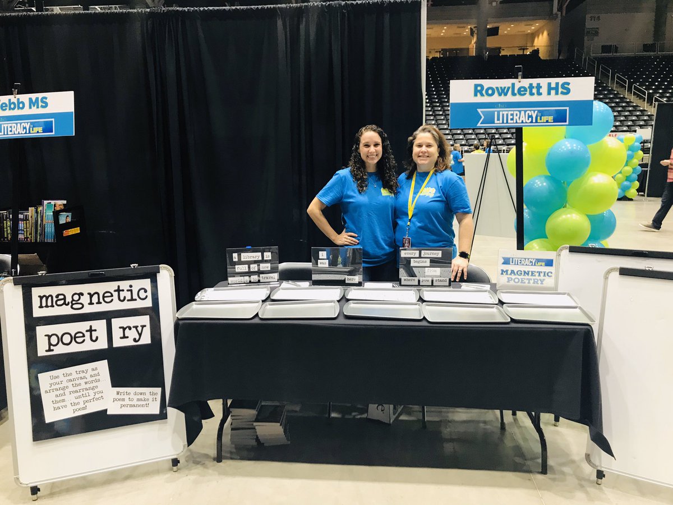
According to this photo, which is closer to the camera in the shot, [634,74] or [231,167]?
[231,167]

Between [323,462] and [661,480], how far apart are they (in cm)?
122

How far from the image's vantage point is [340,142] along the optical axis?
2920mm

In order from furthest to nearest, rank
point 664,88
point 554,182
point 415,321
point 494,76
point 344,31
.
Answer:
point 494,76 > point 664,88 > point 554,182 > point 344,31 > point 415,321

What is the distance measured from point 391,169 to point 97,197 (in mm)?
2137

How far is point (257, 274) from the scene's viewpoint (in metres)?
1.97

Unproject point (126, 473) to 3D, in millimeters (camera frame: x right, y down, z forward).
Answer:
(-835, 877, 1812)

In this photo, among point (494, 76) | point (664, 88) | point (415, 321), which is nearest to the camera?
point (415, 321)

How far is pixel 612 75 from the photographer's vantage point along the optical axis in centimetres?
1462

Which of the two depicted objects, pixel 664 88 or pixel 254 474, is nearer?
pixel 254 474

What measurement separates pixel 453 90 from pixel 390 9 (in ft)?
3.83

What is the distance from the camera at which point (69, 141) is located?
3.08m

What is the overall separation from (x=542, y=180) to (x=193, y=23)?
273cm

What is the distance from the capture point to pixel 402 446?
76.5 inches

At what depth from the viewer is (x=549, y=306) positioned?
1.65 meters

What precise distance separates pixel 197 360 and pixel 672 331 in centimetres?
163

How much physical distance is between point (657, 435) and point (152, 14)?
133 inches

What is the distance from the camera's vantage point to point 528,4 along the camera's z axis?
16594 millimetres

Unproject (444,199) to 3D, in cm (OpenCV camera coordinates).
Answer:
(50, -25, 212)

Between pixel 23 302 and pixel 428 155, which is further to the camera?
pixel 428 155

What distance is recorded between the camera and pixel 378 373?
1600mm

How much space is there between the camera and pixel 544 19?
16938 millimetres

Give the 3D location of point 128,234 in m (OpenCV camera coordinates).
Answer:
(-1.45, -0.12, 3.18)
